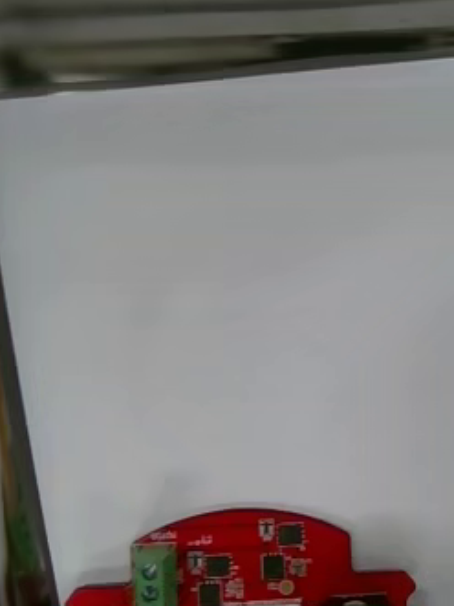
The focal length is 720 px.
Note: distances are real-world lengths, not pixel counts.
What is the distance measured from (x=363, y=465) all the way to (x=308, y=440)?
15 millimetres

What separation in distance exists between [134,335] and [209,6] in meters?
0.074

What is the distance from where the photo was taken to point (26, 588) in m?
0.173

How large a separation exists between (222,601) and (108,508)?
36 millimetres

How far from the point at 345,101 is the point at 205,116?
33 mm

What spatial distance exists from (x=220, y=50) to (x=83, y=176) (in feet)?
0.138

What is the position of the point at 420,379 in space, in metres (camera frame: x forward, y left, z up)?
(0.173, -0.048, -0.019)

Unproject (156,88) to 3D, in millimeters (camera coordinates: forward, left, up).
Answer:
(169, 16, 48)

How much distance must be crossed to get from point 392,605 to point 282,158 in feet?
0.368

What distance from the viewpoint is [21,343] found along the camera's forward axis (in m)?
0.173

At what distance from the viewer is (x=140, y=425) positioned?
0.174m

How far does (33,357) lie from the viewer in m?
0.173

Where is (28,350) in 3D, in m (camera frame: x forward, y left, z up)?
(0.173, 0.046, -0.011)

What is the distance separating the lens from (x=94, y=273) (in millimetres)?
172

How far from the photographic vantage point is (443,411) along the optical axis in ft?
0.570

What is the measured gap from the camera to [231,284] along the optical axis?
17.2cm

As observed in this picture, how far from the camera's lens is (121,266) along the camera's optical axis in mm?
172

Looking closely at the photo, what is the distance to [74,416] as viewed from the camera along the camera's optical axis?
0.174 meters
